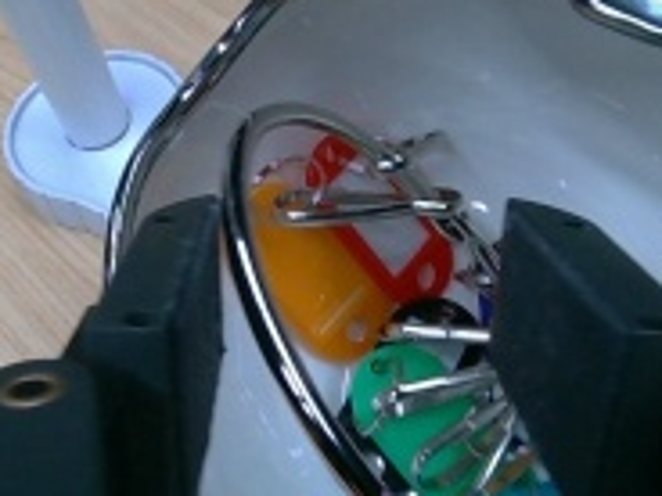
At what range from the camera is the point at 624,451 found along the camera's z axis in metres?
0.08

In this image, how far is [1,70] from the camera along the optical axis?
0.885ft

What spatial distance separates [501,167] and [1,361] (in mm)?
143

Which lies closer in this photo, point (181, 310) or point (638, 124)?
point (181, 310)

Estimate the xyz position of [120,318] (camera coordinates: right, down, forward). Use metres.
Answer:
(-0.021, 0.007, 0.077)

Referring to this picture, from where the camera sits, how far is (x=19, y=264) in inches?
8.96

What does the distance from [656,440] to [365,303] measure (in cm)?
9.7

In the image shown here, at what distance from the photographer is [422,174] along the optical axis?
166 millimetres

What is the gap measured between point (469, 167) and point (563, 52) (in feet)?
0.10

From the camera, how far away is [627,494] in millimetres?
80

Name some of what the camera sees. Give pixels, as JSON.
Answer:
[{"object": "key ring", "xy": [329, 346]}]

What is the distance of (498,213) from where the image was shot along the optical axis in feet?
0.55

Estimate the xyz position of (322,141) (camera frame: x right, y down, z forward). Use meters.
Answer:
(-0.002, -0.021, 0.158)

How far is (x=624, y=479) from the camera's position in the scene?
79 millimetres

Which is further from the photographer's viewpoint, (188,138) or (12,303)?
(12,303)

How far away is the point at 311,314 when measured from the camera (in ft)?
0.55

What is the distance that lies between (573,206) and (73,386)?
12.2 cm

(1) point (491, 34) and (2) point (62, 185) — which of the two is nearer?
(1) point (491, 34)
